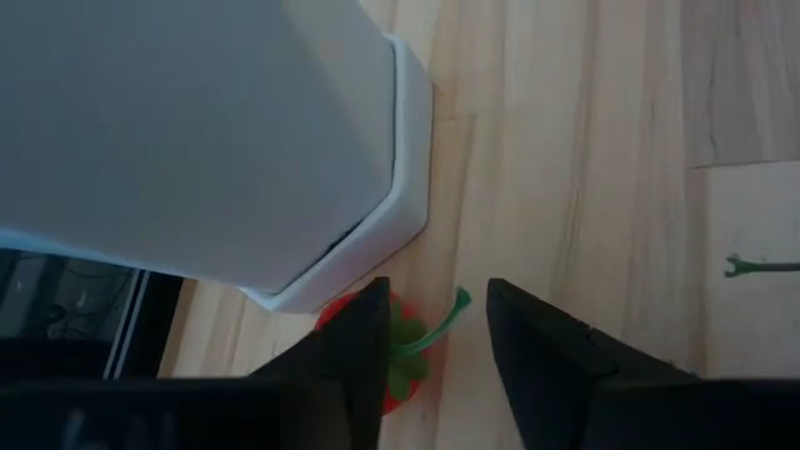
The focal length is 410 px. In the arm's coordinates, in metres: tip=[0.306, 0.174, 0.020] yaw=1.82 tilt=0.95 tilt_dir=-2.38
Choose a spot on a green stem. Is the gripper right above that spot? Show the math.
Green stem: pixel (403, 363)
Going straight down, the gripper lands at: (483, 318)
Error right in the image ≈ -0.024 m
Error up in the image ≈ -0.013 m
Image right, in the arm's axes = (cos(yaw), sin(yaw)) = (cos(1.82), sin(1.82)) = (-0.247, 0.969)
Image up, in the arm's axes = (-sin(yaw), cos(yaw)) = (-0.969, -0.247)
Move = error right × image right + error up × image up = -0.024 × (-0.247, 0.969) + (-0.013) × (-0.969, -0.247) = (0.019, -0.020) m
Target = tip + move = (0.306, 0.174) + (0.019, -0.020) = (0.325, 0.154) m
Length of the move = √(0.019² + (-0.020)²) = 0.028 m
Lined up (within 0.02 m)? 0.028 ≥ 0.02, so no
